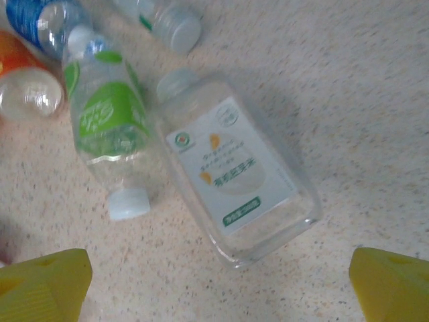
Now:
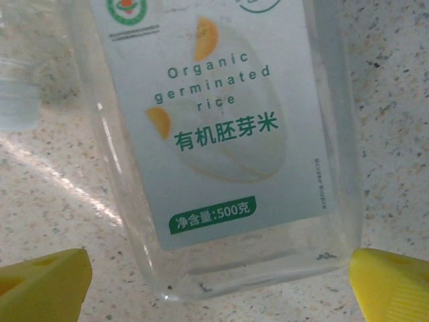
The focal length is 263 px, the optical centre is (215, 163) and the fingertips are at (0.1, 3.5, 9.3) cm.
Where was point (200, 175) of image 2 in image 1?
[230, 195]
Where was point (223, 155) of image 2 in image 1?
[237, 183]
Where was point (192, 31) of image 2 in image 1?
[208, 140]
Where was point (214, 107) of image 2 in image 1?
[226, 164]
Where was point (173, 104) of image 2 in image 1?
[209, 169]
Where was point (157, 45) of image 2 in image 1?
[196, 149]
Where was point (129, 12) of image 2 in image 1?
[184, 141]
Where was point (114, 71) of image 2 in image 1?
[183, 164]
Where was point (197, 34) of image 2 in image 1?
[210, 140]
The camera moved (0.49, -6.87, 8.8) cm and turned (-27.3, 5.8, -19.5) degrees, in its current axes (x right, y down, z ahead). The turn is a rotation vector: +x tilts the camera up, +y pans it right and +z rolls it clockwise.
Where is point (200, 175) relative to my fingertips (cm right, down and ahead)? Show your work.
Same point in image 1: (230, 195)
Lens distortion: small
With the camera's turn undone = (230, 195) rotated by (27.3, -5.8, 19.5) degrees = (214, 67)
Disparity in y = 67 - 175 = -108 px
Pixels from centre = 67 - 163 = -96 px
Depth = (focal length * move down - pixels from centre * move ahead) / disparity = (263 * (-6.87) - (-96) * 8.8) / (-108) = (-1806.81 - (-844.8)) / (-108) = -962.01 / (-108) = 8.9 cm
Right of the camera = (x - centre x) * depth / focal length = (200 - 215) * 8.9 / 263 = -0.5 cm
Down from the camera = (y - centre y) * depth / focal length = (175 - 163) * 8.9 / 263 = 0.4 cm
Offset = (right, down, depth) - fingertips = (-0.5, 0.4, 8.9) - (0.1, 3.5, 9.3) = (-0.6, -3.1, -0.4) cm
If I closed now, would that point be between the fingertips? no
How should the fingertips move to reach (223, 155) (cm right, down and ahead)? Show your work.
Same point in image 1: (237, 183)
Lens distortion: small
With the camera's turn undone = (237, 183) rotated by (27.3, -5.8, 19.5) degrees = (225, 57)
Disparity in y = 57 - 155 = -98 px
Pixels from centre = 57 - 163 = -106 px
Depth = (focal length * move down - pixels from centre * move ahead) / disparity = (263 * (-6.87) - (-106) * 8.8) / (-98) = (-1806.81 - (-932.8)) / (-98) = -874.01 / (-98) = 8.9 cm
Right of the camera = (x - centre x) * depth / focal length = (223 - 215) * 8.9 / 263 = 0.3 cm
Down from the camera = (y - centre y) * depth / focal length = (155 - 163) * 8.9 / 263 = -0.3 cm
Offset = (right, down, depth) - fingertips = (0.3, -0.3, 8.9) - (0.1, 3.5, 9.3) = (0.2, -3.8, -0.4) cm
If I closed now, would that point be between the fingertips? no
